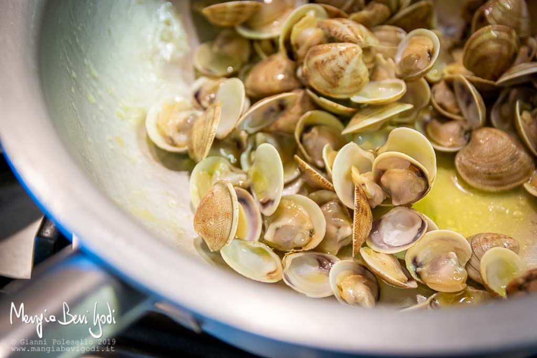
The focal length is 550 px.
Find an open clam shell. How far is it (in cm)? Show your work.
Position in the image: (217, 216)
Opposite edges: (211, 250), (223, 180)
Size in the image = √((223 − 211)² + (250 − 180)²) = 71 px
Actual size ≈ 2.5 cm
Depth = focal length × actual size ÷ size in the image = 550 × 2.5 ÷ 71 = 19.4 cm
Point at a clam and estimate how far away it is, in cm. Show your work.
Position in the image: (267, 178)
Opposite edges: (266, 142), (268, 215)
Size in the image = √((268 − 266)² + (215 − 142)²) = 73 px
Actual size ≈ 2.8 cm
Depth = focal length × actual size ÷ size in the image = 550 × 2.8 ÷ 73 = 21.1 cm
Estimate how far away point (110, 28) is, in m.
0.22
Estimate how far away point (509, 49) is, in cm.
22.8
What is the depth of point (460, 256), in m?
0.20
